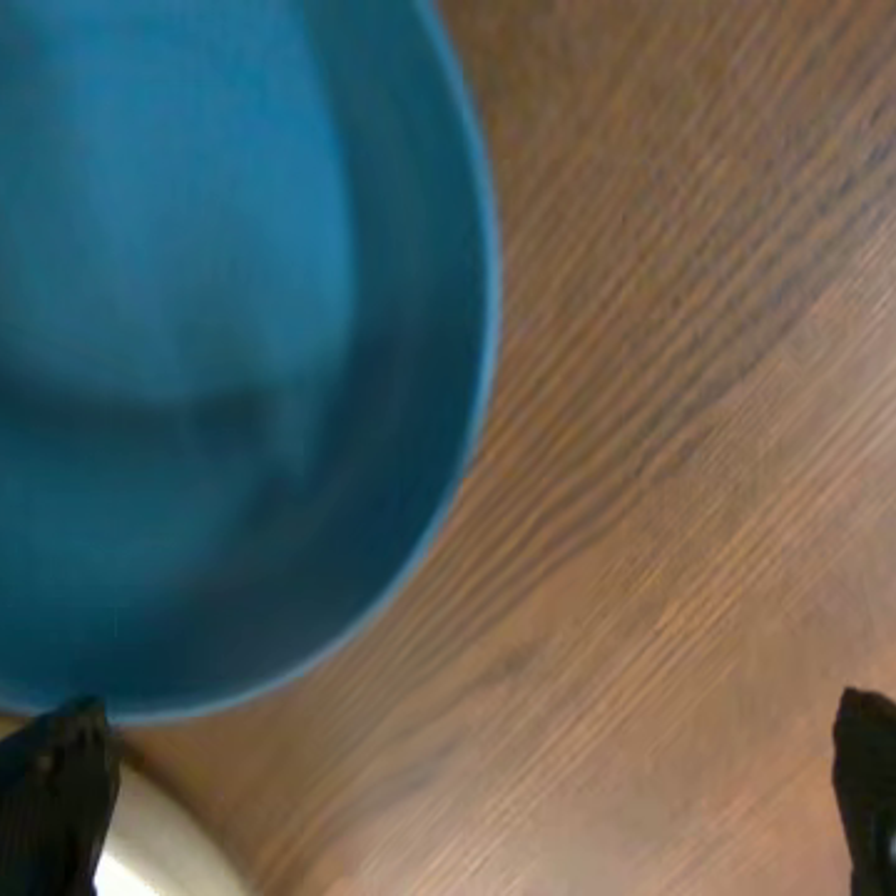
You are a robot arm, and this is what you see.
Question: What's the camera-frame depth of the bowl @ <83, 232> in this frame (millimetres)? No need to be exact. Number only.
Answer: 211

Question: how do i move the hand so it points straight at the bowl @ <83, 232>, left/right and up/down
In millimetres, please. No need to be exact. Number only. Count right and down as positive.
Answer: -99, -34

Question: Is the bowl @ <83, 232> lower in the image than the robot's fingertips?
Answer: no

